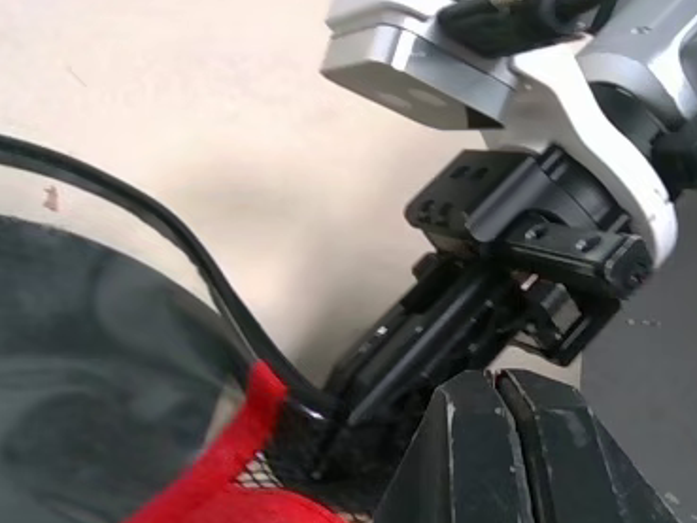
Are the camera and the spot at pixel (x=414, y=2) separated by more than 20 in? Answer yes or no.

no

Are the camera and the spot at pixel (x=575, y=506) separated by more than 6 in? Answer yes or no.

no

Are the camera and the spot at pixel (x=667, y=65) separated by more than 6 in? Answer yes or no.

yes

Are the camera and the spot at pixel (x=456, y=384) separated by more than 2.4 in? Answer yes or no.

yes

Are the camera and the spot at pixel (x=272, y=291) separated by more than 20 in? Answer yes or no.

no

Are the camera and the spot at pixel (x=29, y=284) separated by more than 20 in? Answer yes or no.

no

